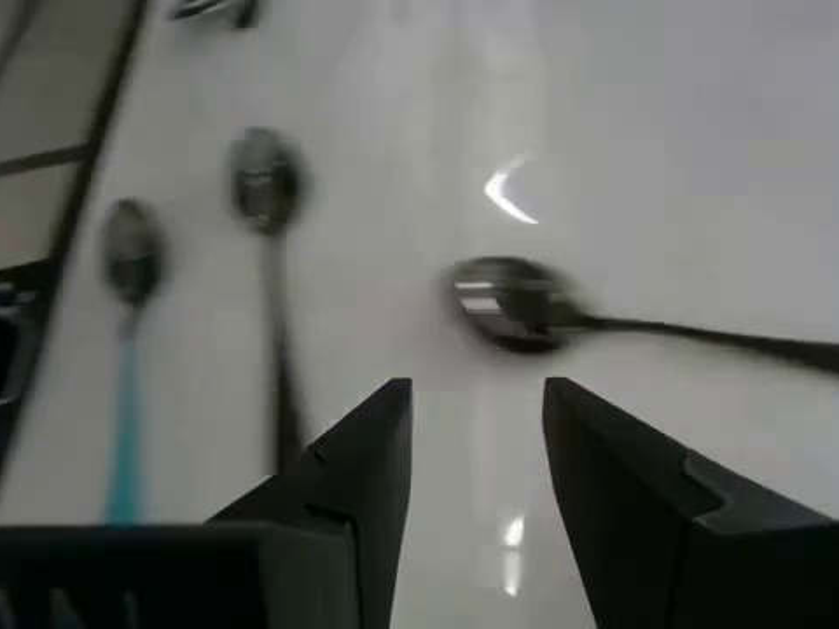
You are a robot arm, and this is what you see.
Prompt: If I want the fingers aimed exactly at the blue-teal handle, how do I shift them without going forward, in cm? No need to be exact.
Response: 14cm left and 10cm down.

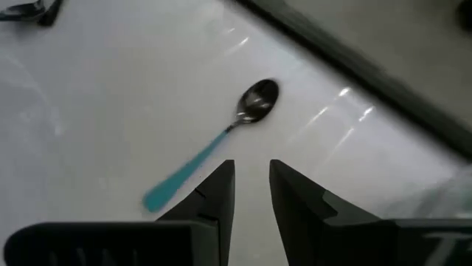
Prompt: If I want the fingers aimed exactly at the teal handle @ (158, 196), how do I shift them without going forward, in cm? No need to be exact.
Response: 8cm left and 7cm down.

